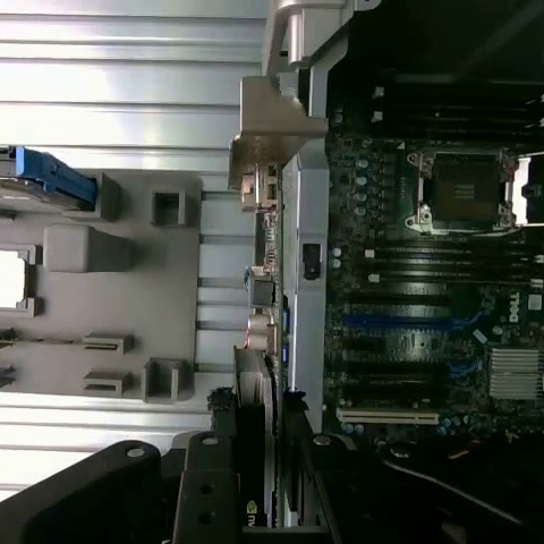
How broad is the CPU socket near [464, 184]?
A) 80 mm
B) 51 mm
C) 33 mm
Answer: A
